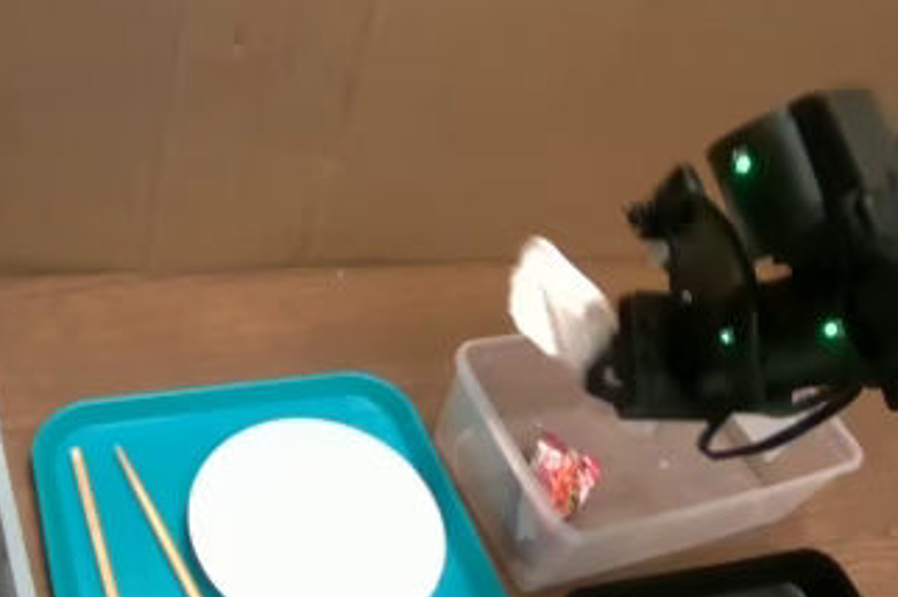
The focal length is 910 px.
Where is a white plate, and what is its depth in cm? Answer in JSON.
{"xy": [316, 520], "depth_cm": 66.4}
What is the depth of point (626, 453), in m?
0.807
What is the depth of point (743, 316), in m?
0.432
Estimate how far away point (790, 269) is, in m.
0.406
